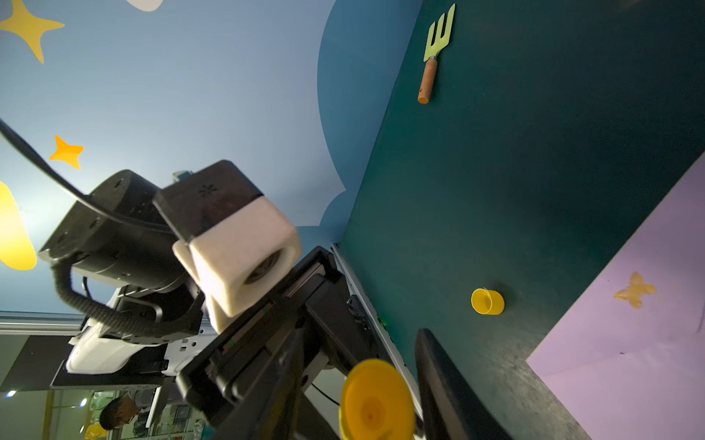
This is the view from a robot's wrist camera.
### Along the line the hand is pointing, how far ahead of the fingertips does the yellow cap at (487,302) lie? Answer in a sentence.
The gripper's remaining advance to be level with the yellow cap at (487,302) is 0.147 meters.

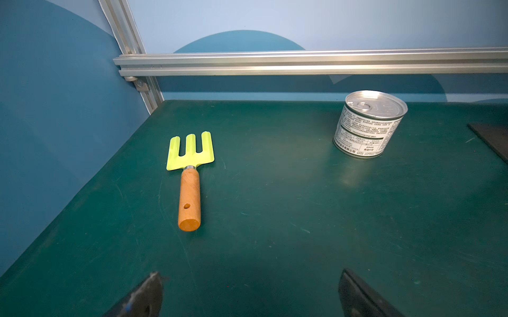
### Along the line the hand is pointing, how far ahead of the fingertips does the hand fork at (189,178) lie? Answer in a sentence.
The gripper's remaining advance to be level with the hand fork at (189,178) is 0.129 meters.

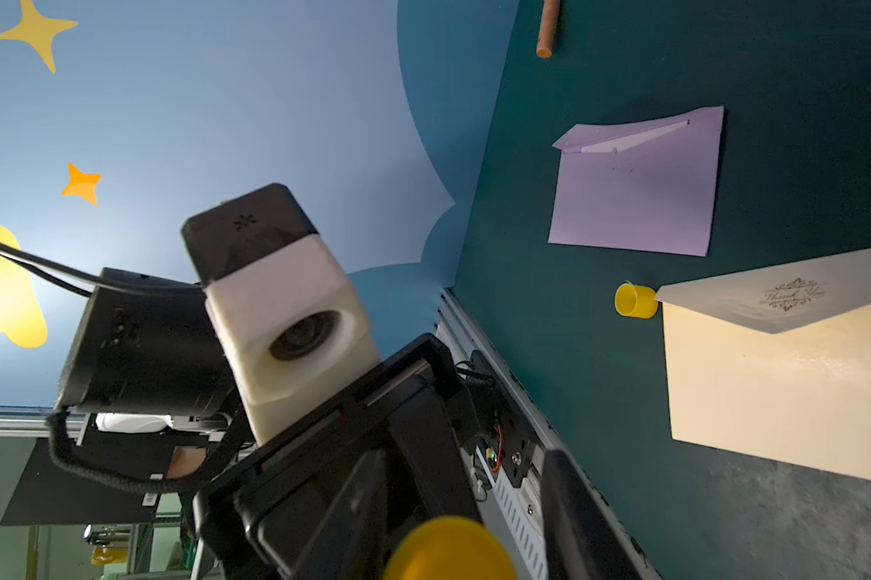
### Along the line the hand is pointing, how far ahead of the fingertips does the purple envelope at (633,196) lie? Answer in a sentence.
The gripper's remaining advance to be level with the purple envelope at (633,196) is 0.317 meters.

